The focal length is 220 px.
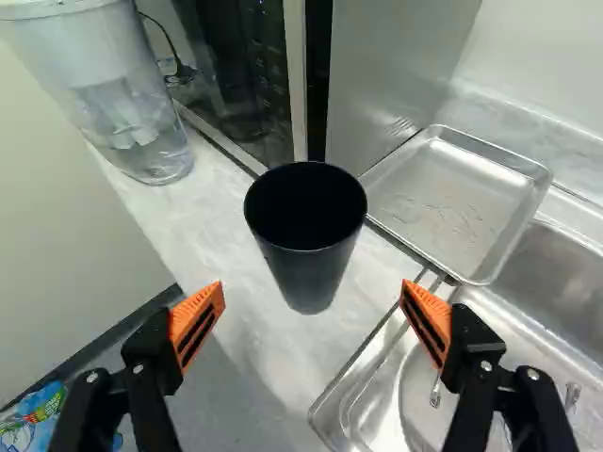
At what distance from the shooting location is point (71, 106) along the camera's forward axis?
294mm

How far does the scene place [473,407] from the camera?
0.088 metres

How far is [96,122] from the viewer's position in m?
0.312

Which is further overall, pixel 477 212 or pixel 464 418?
pixel 477 212

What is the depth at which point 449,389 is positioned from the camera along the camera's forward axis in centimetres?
11.8

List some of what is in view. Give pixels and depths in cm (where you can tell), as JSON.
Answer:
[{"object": "black cup", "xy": [305, 235]}, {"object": "shallow metal tray", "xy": [452, 202], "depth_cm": 38.4}]

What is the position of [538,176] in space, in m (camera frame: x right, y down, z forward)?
(0.411, -0.109, 0.398)

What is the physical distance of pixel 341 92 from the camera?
0.744 feet

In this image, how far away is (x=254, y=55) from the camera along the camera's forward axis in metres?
0.224

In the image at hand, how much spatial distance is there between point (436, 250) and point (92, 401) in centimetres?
36.5

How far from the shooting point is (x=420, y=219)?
362 millimetres

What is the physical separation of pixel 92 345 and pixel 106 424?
1.348 meters

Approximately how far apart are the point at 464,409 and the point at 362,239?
0.868ft

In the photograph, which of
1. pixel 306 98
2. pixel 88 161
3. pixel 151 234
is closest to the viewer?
pixel 306 98

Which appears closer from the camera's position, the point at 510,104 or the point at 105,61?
the point at 105,61

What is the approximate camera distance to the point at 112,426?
0.098 metres

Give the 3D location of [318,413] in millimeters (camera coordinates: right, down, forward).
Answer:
(7, 180, 225)

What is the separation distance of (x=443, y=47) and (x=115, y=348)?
5.161 ft
